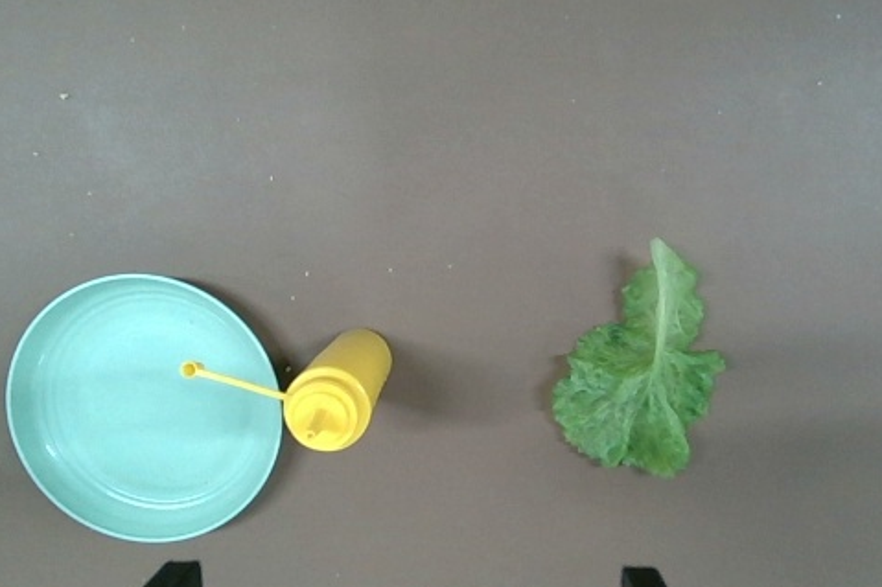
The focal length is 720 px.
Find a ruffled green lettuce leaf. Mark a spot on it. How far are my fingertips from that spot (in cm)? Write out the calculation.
Where the fingertips would meet: at (418, 582), depth: about 16.4 cm
Ruffled green lettuce leaf: at (641, 374), depth: about 50.4 cm
Ahead = object depth - fingertip depth = 50.4 - 16.4 = 34.0 cm
Right of the fingertips: about 13.5 cm
Down from the fingertips: about -2.4 cm
Total distance = sqrt(ahead^2 + right^2 + down^2) = sqrt(34.0^2 + 13.5^2 + (-2.4)^2) = 36.7 cm
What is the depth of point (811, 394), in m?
0.529
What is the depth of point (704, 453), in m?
0.537
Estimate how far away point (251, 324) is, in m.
0.522
